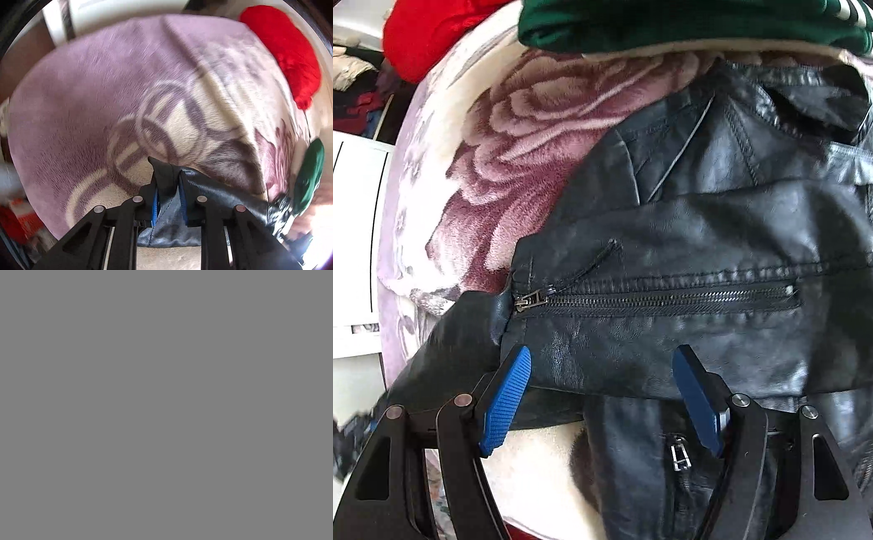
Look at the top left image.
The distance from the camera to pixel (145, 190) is 81 mm.
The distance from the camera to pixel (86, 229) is 47 mm.
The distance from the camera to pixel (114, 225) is 57 mm.
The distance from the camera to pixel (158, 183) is 90 mm.
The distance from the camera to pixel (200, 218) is 57 mm.
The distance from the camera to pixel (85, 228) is 47 mm.
